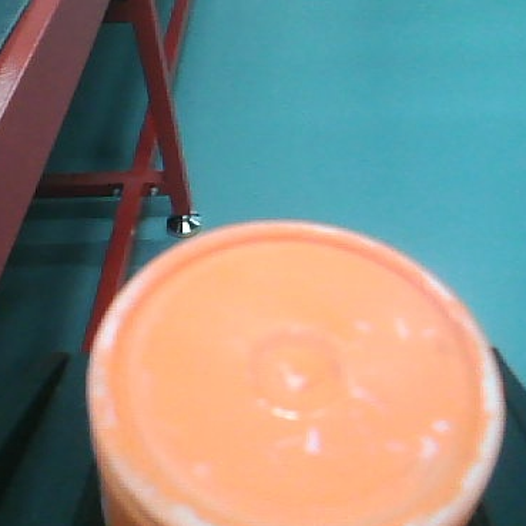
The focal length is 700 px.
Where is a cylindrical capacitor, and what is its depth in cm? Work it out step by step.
Location: (294, 384)
Edges: (87, 394), (502, 394)
Size in pixels = 502 - 87 = 415 px
Physical size ≈ 5.1 cm
Depth = focal length * physical size / size in pixels = 700 * 5.1 / 415 = 8.6 cm
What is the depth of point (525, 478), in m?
0.086
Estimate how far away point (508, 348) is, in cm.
131.3
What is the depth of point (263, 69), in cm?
206.1
